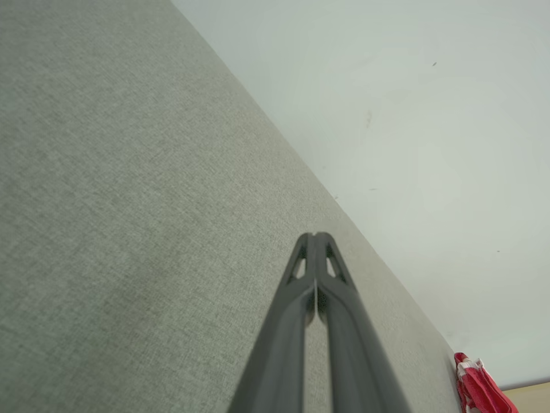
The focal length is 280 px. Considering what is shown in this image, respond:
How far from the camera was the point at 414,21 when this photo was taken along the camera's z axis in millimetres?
458

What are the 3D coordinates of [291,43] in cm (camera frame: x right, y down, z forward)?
(3.1, -31.1, 52.4)

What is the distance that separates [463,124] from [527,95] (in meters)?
0.13

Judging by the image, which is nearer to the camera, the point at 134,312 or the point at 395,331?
the point at 134,312

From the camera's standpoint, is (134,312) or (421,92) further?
(421,92)

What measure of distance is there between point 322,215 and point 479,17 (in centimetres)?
46.7

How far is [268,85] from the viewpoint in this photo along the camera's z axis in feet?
1.90

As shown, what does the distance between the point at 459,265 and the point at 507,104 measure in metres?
0.45

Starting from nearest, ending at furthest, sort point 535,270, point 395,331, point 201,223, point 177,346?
1. point 177,346
2. point 201,223
3. point 395,331
4. point 535,270

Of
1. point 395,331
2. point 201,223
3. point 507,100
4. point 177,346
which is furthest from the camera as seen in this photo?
point 507,100

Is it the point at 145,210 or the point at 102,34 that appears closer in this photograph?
the point at 145,210

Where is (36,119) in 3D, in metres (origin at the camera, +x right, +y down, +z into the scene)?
(-0.115, -0.042, 0.142)

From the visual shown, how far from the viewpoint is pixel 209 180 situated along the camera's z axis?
207 mm

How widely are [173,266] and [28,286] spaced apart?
6.0 centimetres

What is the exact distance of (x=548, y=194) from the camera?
1.885 feet

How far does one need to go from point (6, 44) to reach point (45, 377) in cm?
16.0

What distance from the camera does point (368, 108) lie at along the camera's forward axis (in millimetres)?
562

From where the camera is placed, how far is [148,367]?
0.13 meters

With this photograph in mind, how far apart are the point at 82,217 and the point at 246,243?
97 mm

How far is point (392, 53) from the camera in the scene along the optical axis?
494 mm

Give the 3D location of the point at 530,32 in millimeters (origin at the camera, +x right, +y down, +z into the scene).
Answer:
(450, -307, 422)

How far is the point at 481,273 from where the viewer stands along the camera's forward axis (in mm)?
744

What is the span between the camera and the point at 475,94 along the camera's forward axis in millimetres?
501
